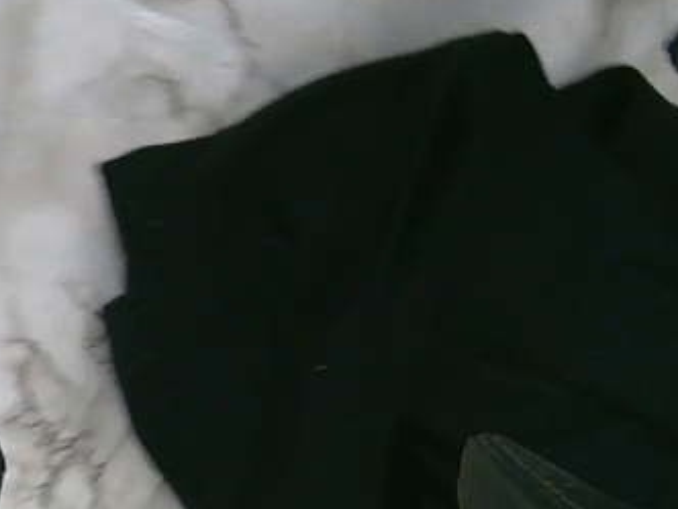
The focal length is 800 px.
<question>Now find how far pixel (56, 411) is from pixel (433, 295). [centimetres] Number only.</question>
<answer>13.8</answer>
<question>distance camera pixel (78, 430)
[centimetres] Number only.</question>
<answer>27.0</answer>
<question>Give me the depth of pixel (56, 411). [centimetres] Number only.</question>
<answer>26.8</answer>
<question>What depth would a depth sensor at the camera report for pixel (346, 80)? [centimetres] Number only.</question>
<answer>26.4</answer>
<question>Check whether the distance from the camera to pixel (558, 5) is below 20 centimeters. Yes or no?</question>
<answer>no</answer>
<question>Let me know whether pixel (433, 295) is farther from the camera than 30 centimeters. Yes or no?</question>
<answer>no</answer>
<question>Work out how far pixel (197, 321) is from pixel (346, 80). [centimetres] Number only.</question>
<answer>9.0</answer>
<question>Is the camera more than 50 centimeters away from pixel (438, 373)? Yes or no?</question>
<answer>no</answer>
